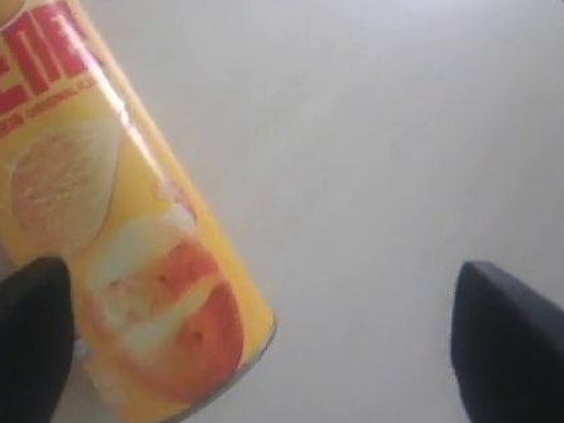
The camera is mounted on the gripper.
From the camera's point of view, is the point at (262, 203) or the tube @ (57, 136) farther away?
Looks like the point at (262, 203).
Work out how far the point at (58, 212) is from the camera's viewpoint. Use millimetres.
207 millimetres.
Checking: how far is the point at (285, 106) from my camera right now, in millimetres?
328 millimetres.
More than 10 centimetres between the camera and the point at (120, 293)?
yes
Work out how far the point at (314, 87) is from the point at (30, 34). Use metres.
Looks like 0.169 metres.
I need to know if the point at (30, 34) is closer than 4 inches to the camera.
no
